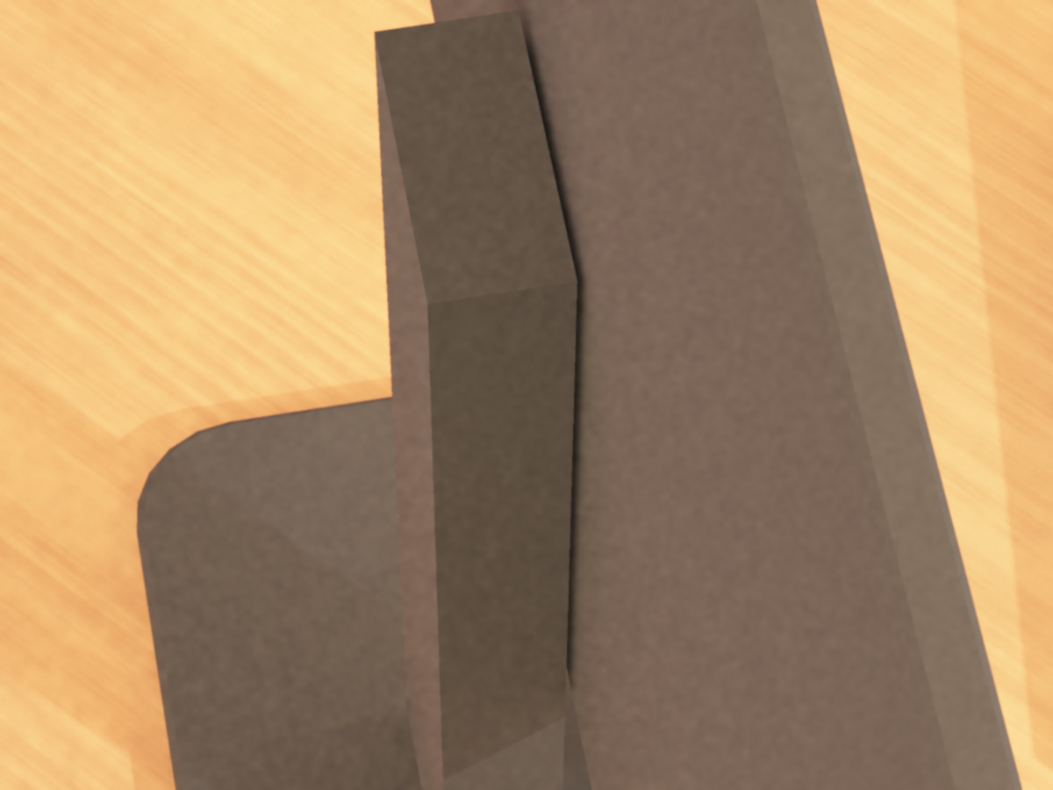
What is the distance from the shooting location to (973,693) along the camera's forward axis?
1.416ft

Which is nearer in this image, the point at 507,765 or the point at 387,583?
the point at 507,765

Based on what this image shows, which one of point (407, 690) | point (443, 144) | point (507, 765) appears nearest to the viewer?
point (443, 144)

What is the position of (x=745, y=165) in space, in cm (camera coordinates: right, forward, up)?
(2.6, 49.5, 2.7)

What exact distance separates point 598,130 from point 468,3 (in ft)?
0.614

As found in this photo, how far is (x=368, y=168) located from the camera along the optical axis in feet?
3.371

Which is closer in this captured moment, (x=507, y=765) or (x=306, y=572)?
(x=507, y=765)

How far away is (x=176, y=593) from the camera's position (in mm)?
958

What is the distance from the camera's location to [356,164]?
102.8 cm

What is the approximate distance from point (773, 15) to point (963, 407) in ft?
1.734

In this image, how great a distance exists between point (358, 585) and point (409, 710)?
1.51 inches

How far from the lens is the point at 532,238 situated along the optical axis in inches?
27.11

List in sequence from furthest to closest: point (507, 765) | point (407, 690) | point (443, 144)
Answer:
point (407, 690) > point (507, 765) > point (443, 144)

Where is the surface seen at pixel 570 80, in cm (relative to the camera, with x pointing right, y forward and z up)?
(0.7, 66.2, 5.0)

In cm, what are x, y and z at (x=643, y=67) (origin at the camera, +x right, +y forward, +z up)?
(1.6, 57.3, 4.5)

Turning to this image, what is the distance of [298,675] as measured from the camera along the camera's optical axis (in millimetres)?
948

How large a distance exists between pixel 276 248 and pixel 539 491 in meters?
0.283

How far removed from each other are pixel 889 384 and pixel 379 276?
0.568m

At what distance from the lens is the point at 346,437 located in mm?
979

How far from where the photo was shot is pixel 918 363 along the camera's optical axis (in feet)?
3.283

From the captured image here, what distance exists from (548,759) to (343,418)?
158mm

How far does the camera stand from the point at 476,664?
0.803 meters
